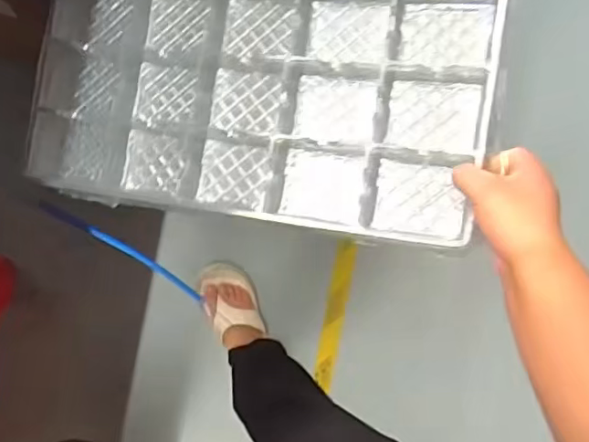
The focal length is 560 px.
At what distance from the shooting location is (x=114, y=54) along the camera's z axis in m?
0.583

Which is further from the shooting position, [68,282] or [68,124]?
[68,282]

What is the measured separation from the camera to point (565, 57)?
200.7cm

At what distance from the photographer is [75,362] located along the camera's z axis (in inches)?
45.51

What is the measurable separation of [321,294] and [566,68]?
1404 mm

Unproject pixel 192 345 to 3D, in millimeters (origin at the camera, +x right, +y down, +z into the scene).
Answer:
(-220, 263, 1194)

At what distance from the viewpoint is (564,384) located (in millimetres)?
379

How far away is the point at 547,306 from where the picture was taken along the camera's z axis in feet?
1.277

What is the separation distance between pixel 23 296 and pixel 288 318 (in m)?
0.550

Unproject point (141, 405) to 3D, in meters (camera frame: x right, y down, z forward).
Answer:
(-0.324, 0.385, 1.178)

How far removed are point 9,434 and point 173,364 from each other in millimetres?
337

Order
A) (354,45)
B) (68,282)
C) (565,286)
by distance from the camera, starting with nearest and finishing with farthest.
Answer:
(565,286)
(354,45)
(68,282)

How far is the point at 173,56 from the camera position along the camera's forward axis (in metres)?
0.578

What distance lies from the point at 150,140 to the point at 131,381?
0.760 metres

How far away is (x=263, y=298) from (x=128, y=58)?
2.454 ft

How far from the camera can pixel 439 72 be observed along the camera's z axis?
48.5 centimetres

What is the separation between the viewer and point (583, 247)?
2.216m

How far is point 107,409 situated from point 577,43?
1863mm

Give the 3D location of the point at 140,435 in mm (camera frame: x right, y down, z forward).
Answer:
(-324, 443, 1172)

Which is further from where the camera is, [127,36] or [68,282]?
[68,282]

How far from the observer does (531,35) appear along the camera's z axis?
6.632 ft

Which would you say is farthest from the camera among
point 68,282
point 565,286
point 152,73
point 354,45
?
point 68,282
